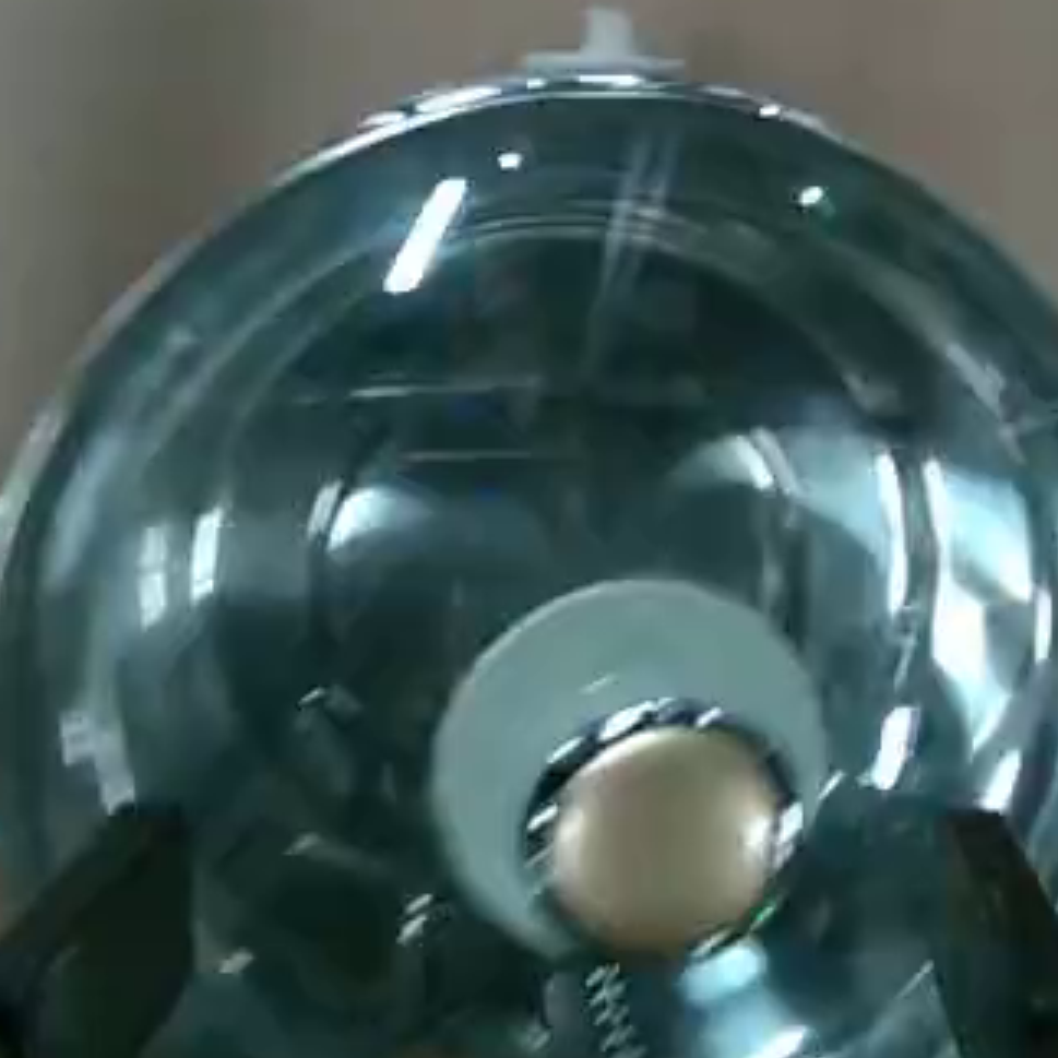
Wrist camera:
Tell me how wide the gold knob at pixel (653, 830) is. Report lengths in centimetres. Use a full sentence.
For the gold knob at pixel (653, 830), the width is 4 cm.
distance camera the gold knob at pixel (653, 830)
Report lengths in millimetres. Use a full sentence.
Seen from the camera, the gold knob at pixel (653, 830) lies at a depth of 196 mm.
